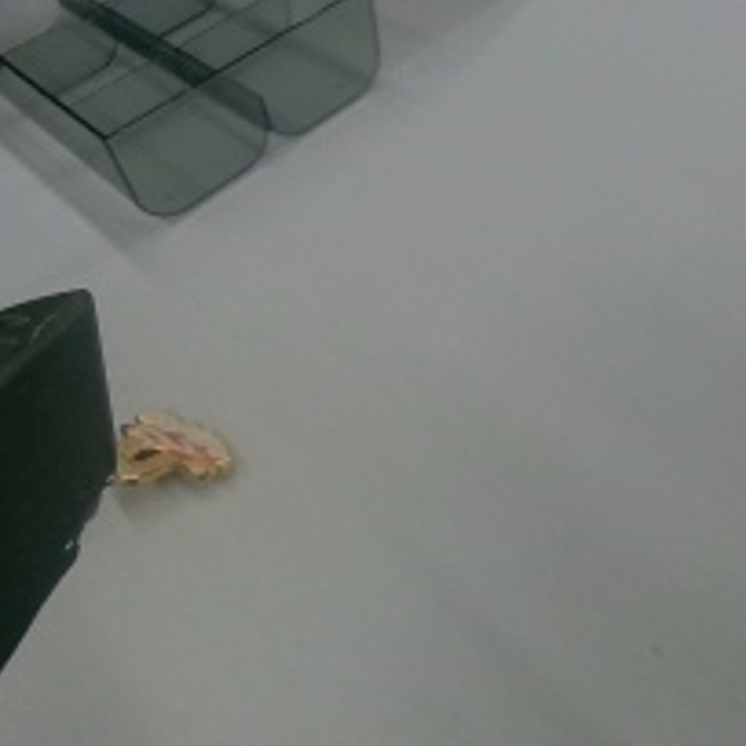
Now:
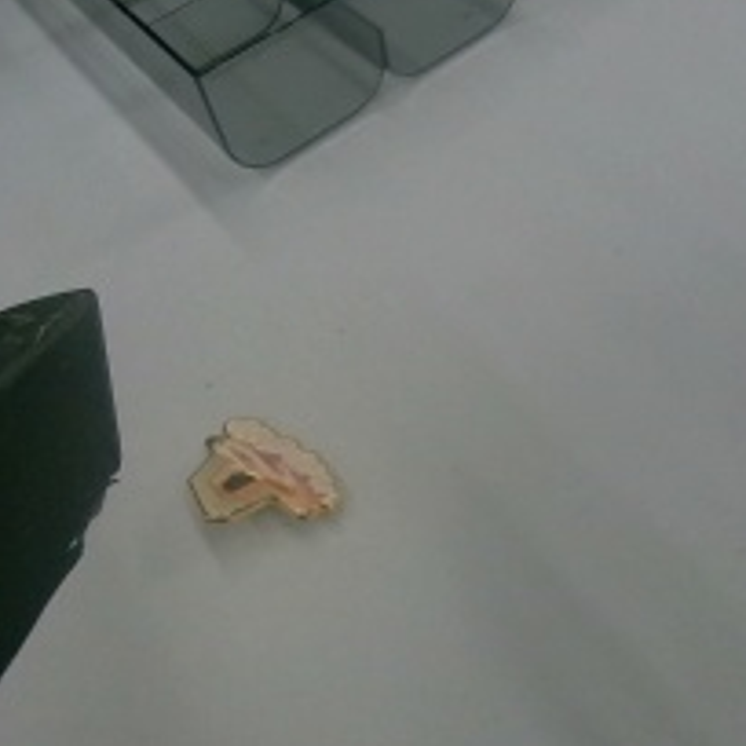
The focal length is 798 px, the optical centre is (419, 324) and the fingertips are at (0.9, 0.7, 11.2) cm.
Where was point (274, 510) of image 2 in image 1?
[177, 473]
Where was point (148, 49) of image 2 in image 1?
[68, 126]
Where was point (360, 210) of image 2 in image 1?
[252, 243]
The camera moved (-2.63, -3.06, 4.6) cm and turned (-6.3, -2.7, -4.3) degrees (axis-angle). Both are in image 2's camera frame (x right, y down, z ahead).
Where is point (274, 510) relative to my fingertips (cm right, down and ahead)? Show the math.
Same point in image 1: (177, 473)
Lens distortion: small
Without the rotation = (177, 473) rotated by (6.3, 2.7, 4.3) degrees = (213, 366)
Shift in y = 366 - 510 = -144 px
Pixels from centre = 366 - 324 = 42 px
Depth = (focal length * move down - pixels from centre * move ahead) / shift = (798 * (-3.06) - 42 * 4.6) / (-144) = (-2441.88 - 193.2) / (-144) = -2635.08 / (-144) = 18.3 cm
Right of the camera = (x - centre x) * depth / focal length = (274 - 419) * 18.3 / 798 = -3.3 cm
Down from the camera = (y - centre y) * depth / focal length = (510 - 324) * 18.3 / 798 = 4.3 cm
Offset = (right, down, depth) - fingertips = (-3.3, 4.3, 18.3) - (0.9, 0.7, 11.2) = (-4.2, 3.6, 7.1) cm
Would the fingertips close on that exact spot? no
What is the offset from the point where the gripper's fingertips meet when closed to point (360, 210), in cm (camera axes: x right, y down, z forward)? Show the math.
Same point in image 1: (252, 243)
Lens distortion: small
Without the rotation = (252, 243) rotated by (6.3, 2.7, 4.3) degrees = (298, 143)
Shift in y = 143 - 210 = -67 px
Pixels from centre = 143 - 324 = -181 px
Depth = (focal length * move down - pixels from centre * move ahead) / shift = (798 * (-3.06) - (-181) * 4.6) / (-67) = (-2441.88 - (-832.6)) / (-67) = -1609.28 / (-67) = 24.0 cm
Right of the camera = (x - centre x) * depth / focal length = (360 - 419) * 24.0 / 798 = -1.8 cm
Down from the camera = (y - centre y) * depth / focal length = (210 - 324) * 24.0 / 798 = -3.4 cm
Offset = (right, down, depth) - fingertips = (-1.8, -3.4, 24.0) - (0.9, 0.7, 11.2) = (-2.7, -4.1, 12.8) cm
Would the fingertips close on that exact spot? no
